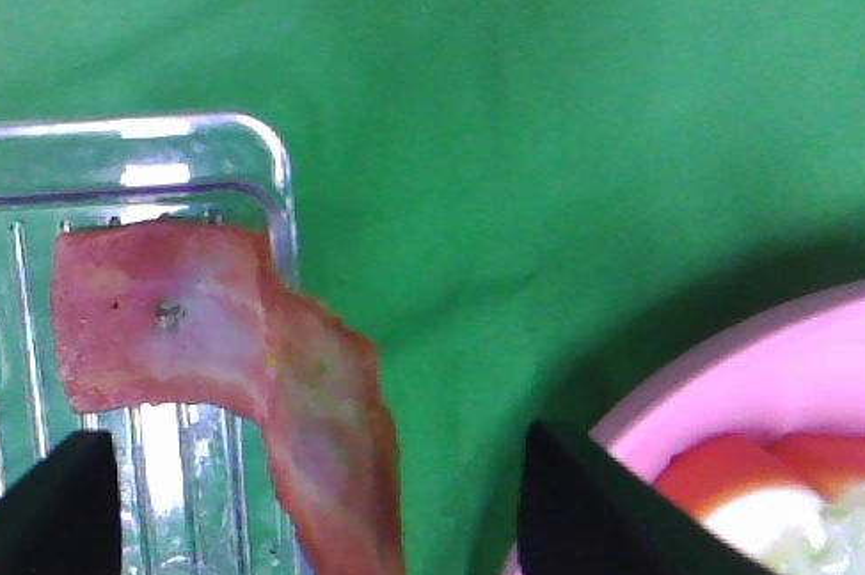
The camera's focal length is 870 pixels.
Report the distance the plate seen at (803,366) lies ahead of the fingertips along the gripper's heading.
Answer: 7.3cm
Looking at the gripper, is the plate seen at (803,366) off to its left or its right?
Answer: Right
